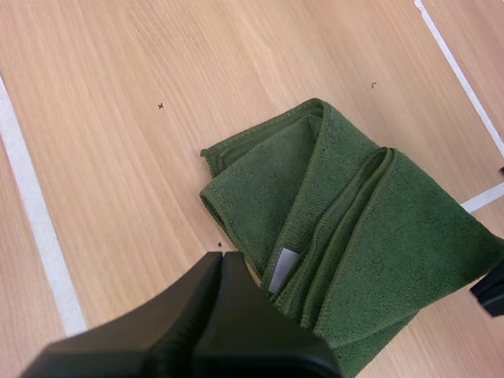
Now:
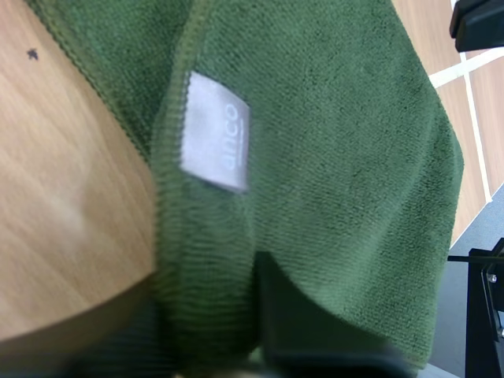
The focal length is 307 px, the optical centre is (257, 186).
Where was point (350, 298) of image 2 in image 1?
out of view
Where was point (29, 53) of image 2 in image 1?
[218, 244]
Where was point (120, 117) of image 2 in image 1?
[255, 269]
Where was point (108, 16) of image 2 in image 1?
[250, 226]
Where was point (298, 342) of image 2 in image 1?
on the gripper
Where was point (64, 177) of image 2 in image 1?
hidden
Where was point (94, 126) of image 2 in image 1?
hidden
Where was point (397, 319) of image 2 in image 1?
out of view
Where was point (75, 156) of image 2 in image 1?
hidden
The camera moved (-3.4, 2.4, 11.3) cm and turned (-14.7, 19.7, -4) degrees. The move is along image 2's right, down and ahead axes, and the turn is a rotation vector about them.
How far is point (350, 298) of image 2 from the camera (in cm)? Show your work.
In image 1: out of view, so can't triangulate
Depth by eye: about 16.2 cm
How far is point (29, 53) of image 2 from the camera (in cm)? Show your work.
In image 1: (218, 244)
Lens distortion: small
Corrected for the turn = (218, 244) rotated by (14.7, -19.7, 4) degrees = (100, 159)
Disparity in y = 159 - 53 = 106 px
Pixels from centre = 159 - 186 = -27 px
Depth = (focal length * move down - pixels from centre * move ahead) / disparity = (307 * 2.4 - (-27) * 11.3) / 106 = (736.8 - (-305.1)) / 106 = 1041.9 / 106 = 9.8 cm
